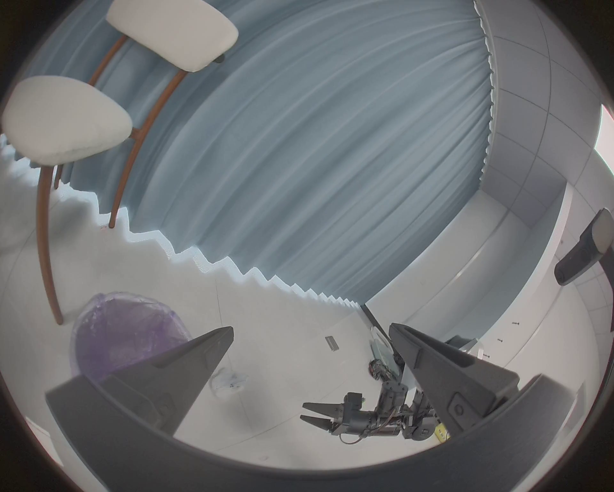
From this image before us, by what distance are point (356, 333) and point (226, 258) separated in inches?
56.10

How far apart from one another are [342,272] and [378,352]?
95.7 cm

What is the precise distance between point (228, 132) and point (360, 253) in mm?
1177

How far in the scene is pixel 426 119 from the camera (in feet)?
2.290

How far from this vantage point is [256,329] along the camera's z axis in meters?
0.705

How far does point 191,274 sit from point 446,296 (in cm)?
269.9

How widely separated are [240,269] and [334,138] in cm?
78.3

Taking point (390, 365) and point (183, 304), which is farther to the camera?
point (390, 365)

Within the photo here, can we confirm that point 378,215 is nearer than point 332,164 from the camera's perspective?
No

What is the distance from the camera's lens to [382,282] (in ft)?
6.619

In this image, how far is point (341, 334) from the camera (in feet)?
4.248

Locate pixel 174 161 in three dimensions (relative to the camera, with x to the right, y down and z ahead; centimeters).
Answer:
(-44.1, -28.2, 42.4)

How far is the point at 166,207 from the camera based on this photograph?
0.536m

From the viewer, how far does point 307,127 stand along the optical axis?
0.571 metres

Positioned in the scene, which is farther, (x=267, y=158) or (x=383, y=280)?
(x=383, y=280)

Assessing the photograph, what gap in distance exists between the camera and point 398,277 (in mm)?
2189

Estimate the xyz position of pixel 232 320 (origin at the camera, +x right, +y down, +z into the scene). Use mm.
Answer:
(-321, 317, 644)

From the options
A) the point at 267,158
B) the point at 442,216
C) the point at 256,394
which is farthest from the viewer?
the point at 442,216

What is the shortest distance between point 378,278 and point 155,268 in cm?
199.7

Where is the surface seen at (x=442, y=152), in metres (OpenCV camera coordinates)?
(1.013, -0.700, 0.919)

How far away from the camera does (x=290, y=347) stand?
0.774 meters

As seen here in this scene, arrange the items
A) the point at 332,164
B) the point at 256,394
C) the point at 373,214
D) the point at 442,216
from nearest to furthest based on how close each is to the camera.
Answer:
the point at 256,394, the point at 332,164, the point at 373,214, the point at 442,216

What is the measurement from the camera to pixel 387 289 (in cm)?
223.3
